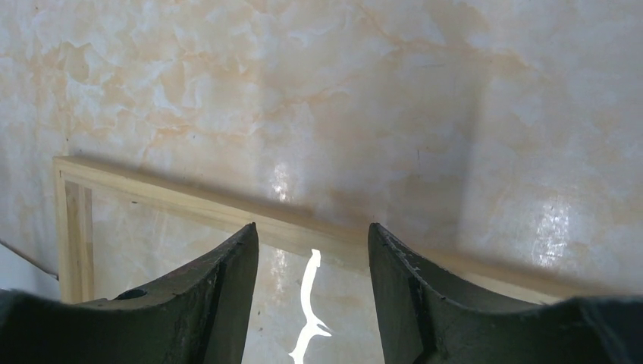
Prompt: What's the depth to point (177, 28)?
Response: 7.8 in

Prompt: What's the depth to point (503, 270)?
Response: 5.7 in

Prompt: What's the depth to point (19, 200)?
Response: 11.9 in

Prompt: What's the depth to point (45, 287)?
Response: 11.9 in

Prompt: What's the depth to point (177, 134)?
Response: 8.3 in

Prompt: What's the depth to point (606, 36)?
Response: 4.7 in

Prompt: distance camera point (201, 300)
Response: 3.0 in

